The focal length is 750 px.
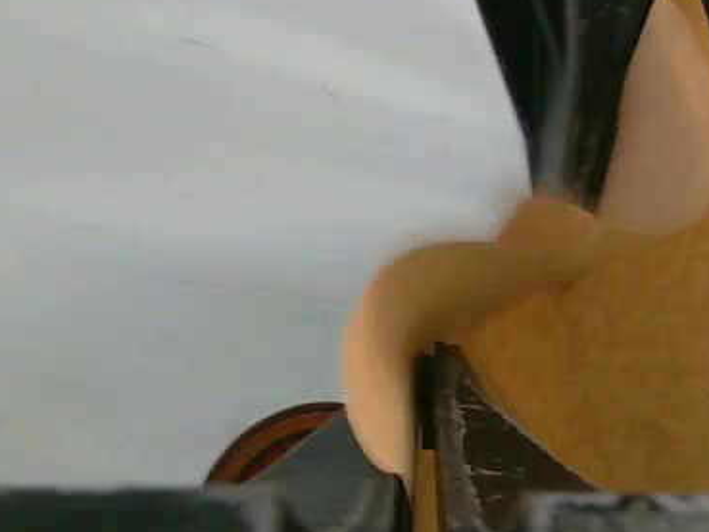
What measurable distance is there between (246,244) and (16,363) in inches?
6.53

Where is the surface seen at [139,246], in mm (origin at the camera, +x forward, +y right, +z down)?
(541, -149, -13)

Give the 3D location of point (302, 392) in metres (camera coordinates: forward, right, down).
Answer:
(0.501, -0.033, 0.084)

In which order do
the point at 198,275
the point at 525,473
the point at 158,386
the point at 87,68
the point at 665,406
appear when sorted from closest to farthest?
the point at 525,473 < the point at 665,406 < the point at 158,386 < the point at 198,275 < the point at 87,68

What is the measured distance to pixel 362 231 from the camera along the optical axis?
55.3cm

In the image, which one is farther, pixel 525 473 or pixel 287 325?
pixel 287 325

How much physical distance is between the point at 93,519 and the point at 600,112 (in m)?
0.113

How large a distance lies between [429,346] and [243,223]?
1.415 feet

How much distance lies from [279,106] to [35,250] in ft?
0.674

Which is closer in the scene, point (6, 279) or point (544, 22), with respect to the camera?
point (544, 22)

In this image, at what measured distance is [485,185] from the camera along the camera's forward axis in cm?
57.5

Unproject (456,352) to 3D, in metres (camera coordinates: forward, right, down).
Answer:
(0.135, 0.019, 0.016)

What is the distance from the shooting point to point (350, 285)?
1.755ft

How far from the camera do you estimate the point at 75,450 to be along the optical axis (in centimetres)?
48.1

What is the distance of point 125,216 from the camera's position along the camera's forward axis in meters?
0.551

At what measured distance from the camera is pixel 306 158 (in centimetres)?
57.8

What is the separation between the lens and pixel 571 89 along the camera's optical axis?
12.6 cm

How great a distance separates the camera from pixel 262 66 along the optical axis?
61.3 cm

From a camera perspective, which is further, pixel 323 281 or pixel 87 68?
pixel 87 68

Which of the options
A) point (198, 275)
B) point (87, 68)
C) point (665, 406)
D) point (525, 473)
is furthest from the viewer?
point (87, 68)

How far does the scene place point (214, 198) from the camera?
560 mm

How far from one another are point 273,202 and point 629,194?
44.7cm

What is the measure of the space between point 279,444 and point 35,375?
0.786ft
